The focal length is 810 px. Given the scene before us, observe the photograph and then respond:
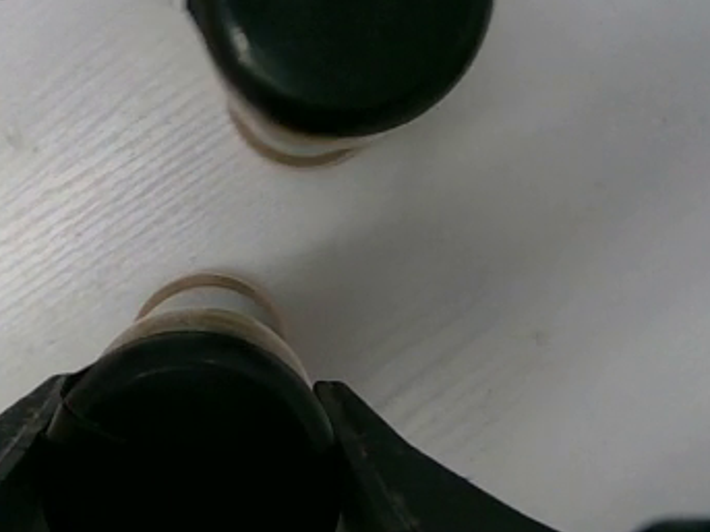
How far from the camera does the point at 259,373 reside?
105mm

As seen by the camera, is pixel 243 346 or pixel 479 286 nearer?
pixel 243 346

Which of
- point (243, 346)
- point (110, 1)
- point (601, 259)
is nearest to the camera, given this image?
point (243, 346)

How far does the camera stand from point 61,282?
0.20 metres

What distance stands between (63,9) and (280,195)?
0.07 metres

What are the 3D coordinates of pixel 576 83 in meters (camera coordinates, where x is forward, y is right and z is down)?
(0.218, 0.055, -0.046)

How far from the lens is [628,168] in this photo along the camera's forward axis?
221 mm

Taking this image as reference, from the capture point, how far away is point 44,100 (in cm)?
20.1

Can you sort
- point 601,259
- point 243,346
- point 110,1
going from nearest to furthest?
point 243,346 < point 110,1 < point 601,259

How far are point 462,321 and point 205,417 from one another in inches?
4.90

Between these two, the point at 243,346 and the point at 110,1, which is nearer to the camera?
the point at 243,346

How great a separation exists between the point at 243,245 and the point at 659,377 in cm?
11.5

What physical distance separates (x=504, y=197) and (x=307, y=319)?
0.06m

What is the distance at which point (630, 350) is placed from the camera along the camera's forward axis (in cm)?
22.5

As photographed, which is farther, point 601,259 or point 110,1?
point 601,259

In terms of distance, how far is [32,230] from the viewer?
0.20 meters

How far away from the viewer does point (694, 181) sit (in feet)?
0.73

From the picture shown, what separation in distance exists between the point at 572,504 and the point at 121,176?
149 mm

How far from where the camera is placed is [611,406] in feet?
0.74

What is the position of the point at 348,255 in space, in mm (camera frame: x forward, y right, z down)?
(214, -2, -3)

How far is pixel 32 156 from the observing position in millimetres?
202

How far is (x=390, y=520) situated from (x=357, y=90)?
0.181ft

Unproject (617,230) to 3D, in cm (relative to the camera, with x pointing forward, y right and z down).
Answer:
(22.2, 6.7, -0.9)
